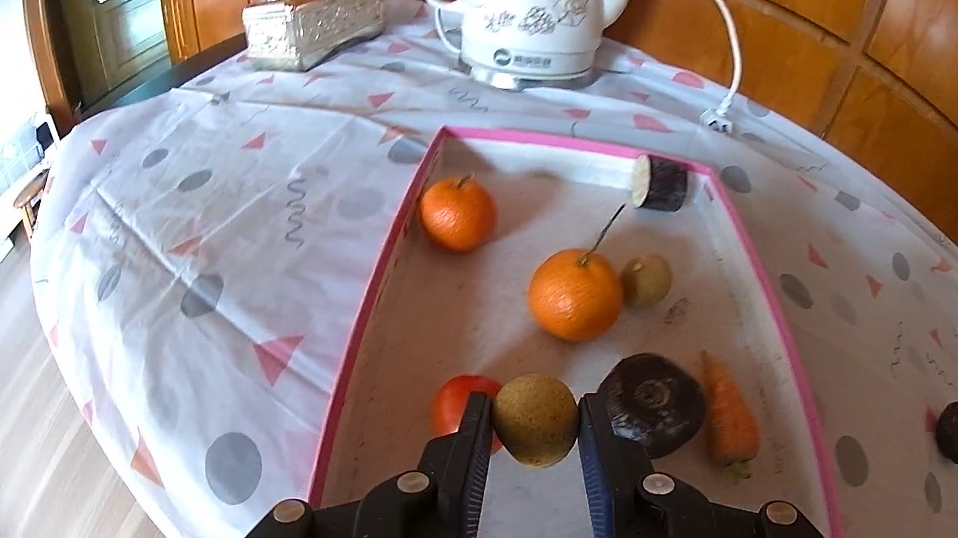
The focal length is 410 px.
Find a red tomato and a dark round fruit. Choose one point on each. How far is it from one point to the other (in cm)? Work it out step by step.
Red tomato: pixel (448, 405), depth ≈ 13.4 cm
Dark round fruit: pixel (656, 408), depth ≈ 14.2 cm
Difference across the image ≈ 7.4 cm
Depth difference = 14.2 − 13.4 = 0.8 cm
Total distance = √(difference across the image² + depth difference²) = √(7.4² + 0.8²) = 7.4 cm
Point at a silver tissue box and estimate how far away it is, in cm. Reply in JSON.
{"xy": [295, 27], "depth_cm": 33.4}
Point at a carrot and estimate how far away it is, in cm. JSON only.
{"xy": [731, 423], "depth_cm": 14.8}
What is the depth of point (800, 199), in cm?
30.6
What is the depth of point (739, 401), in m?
0.156
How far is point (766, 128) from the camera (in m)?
0.399
